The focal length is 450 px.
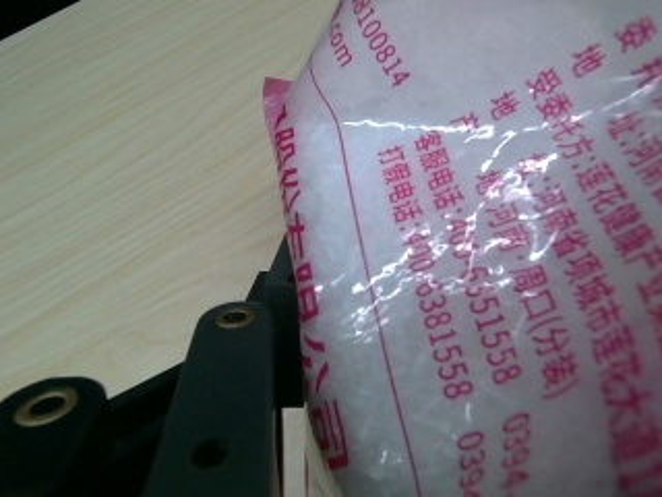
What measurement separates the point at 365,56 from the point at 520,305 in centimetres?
6.0

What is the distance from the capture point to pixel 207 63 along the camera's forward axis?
0.28 m

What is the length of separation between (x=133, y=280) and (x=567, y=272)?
176 millimetres

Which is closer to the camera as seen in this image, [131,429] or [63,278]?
[131,429]

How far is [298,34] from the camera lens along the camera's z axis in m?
0.27

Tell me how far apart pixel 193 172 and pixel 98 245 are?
5.4 cm

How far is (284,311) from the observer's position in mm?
83

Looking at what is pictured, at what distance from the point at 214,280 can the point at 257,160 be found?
65 millimetres

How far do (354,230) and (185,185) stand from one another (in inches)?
6.26

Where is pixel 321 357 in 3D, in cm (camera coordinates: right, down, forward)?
(-0.1, 1.8, 7.5)

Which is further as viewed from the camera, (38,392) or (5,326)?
(5,326)

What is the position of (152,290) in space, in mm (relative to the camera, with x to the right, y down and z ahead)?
(-73, 17, 191)

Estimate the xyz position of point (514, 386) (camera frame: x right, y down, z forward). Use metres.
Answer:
(0.028, 0.021, 0.066)

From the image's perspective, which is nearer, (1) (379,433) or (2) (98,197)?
(1) (379,433)

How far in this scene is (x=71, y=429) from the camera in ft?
0.18

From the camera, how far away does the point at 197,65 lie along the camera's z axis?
28.1 cm

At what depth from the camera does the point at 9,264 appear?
0.23 metres

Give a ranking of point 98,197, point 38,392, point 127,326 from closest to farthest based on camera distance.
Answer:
point 38,392 < point 127,326 < point 98,197

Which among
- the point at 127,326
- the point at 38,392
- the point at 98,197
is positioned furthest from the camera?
the point at 98,197

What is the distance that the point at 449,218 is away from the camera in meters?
0.08

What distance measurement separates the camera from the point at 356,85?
9.5 cm

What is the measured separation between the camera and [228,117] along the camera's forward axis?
0.793 ft

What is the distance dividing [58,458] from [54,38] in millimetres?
403
